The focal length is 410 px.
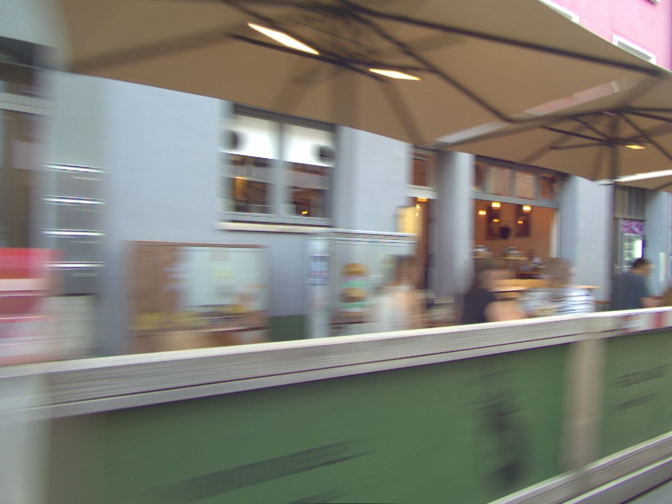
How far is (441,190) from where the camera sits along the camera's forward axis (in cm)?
753

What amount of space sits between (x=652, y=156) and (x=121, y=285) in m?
6.78

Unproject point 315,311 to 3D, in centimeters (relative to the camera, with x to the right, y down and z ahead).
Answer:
(-27, 76, 551)

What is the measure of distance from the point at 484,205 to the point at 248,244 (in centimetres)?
912

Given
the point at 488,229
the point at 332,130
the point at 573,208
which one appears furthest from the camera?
the point at 488,229

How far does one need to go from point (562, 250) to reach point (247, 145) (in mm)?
7211

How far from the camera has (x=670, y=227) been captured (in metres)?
10.7

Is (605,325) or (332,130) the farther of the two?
(332,130)

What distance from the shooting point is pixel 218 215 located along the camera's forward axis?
5273 millimetres

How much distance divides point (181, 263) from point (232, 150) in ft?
5.59

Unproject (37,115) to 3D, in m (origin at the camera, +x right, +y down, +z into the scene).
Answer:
(-3.44, -1.51, 4.93)

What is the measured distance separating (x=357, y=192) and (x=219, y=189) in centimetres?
203

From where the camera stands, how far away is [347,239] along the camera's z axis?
5521 mm

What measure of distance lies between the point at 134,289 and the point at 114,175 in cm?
125

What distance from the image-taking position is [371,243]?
5.73m

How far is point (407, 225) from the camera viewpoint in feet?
20.4

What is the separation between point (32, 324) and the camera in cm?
442

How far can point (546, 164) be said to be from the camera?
5.91 meters

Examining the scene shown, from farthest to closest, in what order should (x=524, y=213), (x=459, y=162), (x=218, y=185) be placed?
(x=524, y=213) > (x=459, y=162) > (x=218, y=185)

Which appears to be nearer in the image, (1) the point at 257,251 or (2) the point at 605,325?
(2) the point at 605,325

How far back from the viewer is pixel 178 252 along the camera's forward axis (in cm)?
471

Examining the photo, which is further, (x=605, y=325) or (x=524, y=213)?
(x=524, y=213)

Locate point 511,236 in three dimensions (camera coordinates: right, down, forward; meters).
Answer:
(4.90, -0.42, 11.32)
